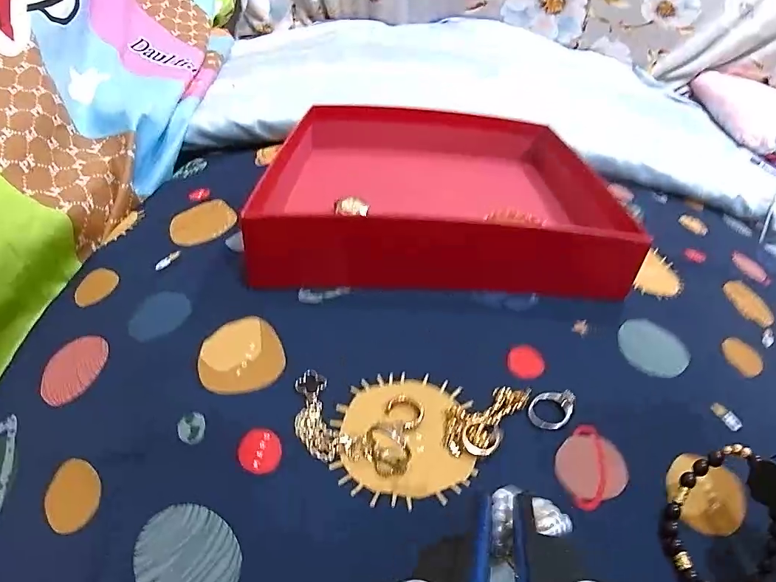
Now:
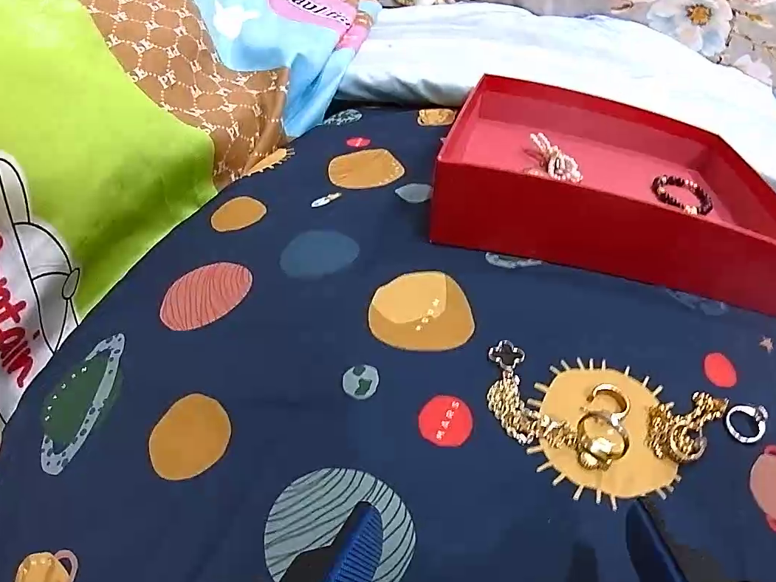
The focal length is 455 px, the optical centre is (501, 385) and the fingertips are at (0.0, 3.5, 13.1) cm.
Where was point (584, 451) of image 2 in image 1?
[379, 460]
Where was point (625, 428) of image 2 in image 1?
[415, 434]
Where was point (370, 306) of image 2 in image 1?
[199, 358]
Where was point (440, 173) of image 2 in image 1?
[246, 227]
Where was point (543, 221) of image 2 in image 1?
[346, 253]
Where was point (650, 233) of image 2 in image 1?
[451, 245]
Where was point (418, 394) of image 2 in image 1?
[237, 432]
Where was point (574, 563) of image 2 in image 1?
[374, 561]
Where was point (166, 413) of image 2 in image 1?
[53, 479]
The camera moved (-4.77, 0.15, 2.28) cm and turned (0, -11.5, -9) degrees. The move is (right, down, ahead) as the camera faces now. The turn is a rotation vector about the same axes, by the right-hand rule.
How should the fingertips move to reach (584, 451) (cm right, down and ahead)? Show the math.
Match in image 1: (379, 460)
Lens distortion: small
With the camera's turn undone = (379, 460) rotated by (0, 11.5, 9) degrees = (463, 445)
Parallax in x = 463 - 584 = -121 px
Pixels from centre = 463 - 501 = -38 px
Depth = (focal length × move right - pixels from centre × move ahead) / parallax = (455 × (-4.77) - (-38) × 2.28) / (-121) = (-2170.35 - (-86.64)) / (-121) = -2083.71 / (-121) = 17.2 cm
Right of the camera = (x - centre x) × depth / focal length = (584 - 501) × 17.2 / 455 = 3.1 cm
Down from the camera = (y - centre y) × depth / focal length = (451 - 385) × 17.2 / 455 = 2.5 cm
From the fingertips = (right, down, depth) - fingertips = (3.1, 2.5, 17.2) - (0.0, 3.5, 13.1) = (3.1, -1.0, 4.1) cm
Between the fingers? no
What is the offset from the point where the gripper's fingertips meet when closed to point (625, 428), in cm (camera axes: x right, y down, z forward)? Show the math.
Match in image 1: (415, 434)
Lens distortion: small
With the camera's turn undone = (415, 434) rotated by (0, 11.5, 9) degrees = (501, 426)
Parallax in x = 501 - 625 = -124 px
Pixels from centre = 501 - 501 = 0 px
Depth = (focal length × move right - pixels from centre × move ahead) / parallax = (455 × (-4.77) - 0 × 2.28) / (-124) = (-2170.35 - 0) / (-124) = -2170.35 / (-124) = 17.5 cm
Right of the camera = (x - centre x) × depth / focal length = (625 - 501) × 17.5 / 455 = 4.8 cm
Down from the camera = (y - centre y) × depth / focal length = (428 - 385) × 17.5 / 455 = 1.7 cm
From the fingertips = (right, down, depth) - fingertips = (4.8, 1.7, 17.5) - (0.0, 3.5, 13.1) = (4.8, -1.8, 4.4) cm
Between the fingers? no
